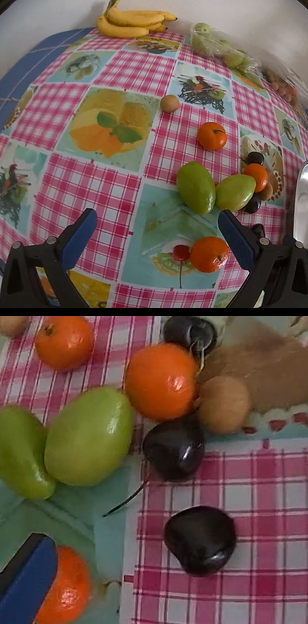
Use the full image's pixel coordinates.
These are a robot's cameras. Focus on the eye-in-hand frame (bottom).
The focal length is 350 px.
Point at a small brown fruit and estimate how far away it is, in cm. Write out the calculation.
Pixel: (225, 404)
Opposite edges: (224, 375), (224, 435)
Size in pixels = 435 - 375 = 60 px
True size ≈ 2.7 cm
Distance = focal length * true size / size in pixels = 350 * 2.7 / 60 = 15.8 cm
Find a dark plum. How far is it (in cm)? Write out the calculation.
Pixel: (200, 540)
Opposite edges: (182, 511), (224, 565)
Size in pixels = sqrt((224 - 182)^2 + (565 - 511)^2) = 68 px
True size ≈ 2.8 cm
Distance = focal length * true size / size in pixels = 350 * 2.8 / 68 = 14.4 cm
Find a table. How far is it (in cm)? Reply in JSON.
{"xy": [255, 623], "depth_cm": 13.5}
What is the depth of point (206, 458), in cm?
16.8
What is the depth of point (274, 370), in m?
0.175
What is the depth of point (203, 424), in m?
0.157
